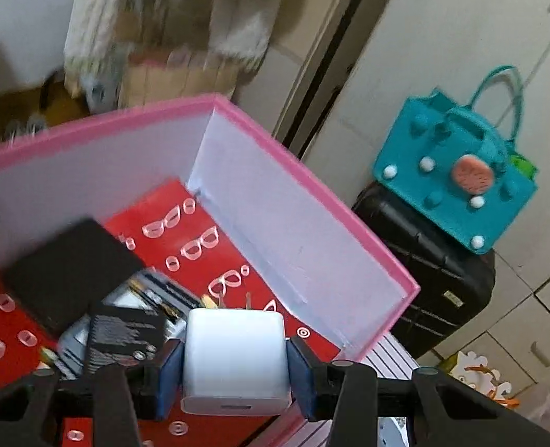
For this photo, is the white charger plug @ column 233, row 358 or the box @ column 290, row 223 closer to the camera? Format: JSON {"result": "white charger plug"}
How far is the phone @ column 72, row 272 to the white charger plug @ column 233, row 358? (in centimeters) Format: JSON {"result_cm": 16.2}
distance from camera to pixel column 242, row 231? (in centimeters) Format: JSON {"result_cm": 31.8}
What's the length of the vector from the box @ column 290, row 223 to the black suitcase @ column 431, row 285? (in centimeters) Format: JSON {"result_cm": 58.4}
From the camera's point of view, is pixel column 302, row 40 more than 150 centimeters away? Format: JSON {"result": false}
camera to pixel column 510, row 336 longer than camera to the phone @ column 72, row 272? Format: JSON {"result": true}
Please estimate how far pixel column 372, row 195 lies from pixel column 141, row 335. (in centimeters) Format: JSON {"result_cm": 64.2}
